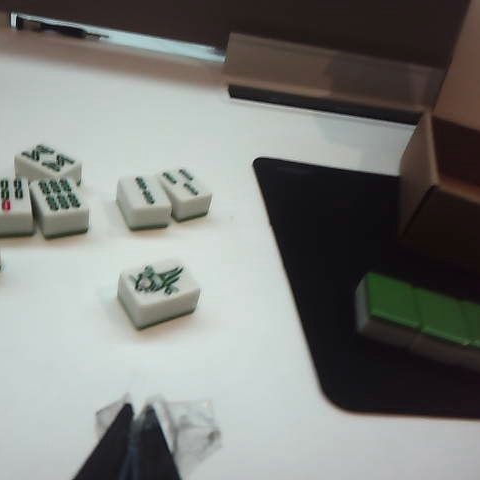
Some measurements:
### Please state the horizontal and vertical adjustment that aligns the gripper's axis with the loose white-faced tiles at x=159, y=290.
left by 0.6 centimetres, down by 8.2 centimetres

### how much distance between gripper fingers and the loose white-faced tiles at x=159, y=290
18.4 centimetres

